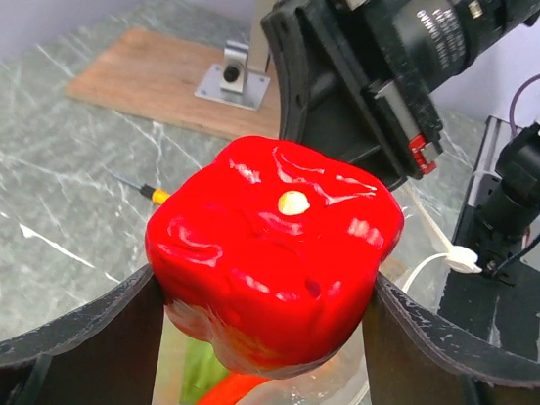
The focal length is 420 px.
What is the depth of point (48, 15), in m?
0.667
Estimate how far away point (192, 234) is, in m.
0.115
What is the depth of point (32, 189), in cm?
48.3
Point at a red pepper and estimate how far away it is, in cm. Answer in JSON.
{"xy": [273, 232], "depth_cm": 11.8}
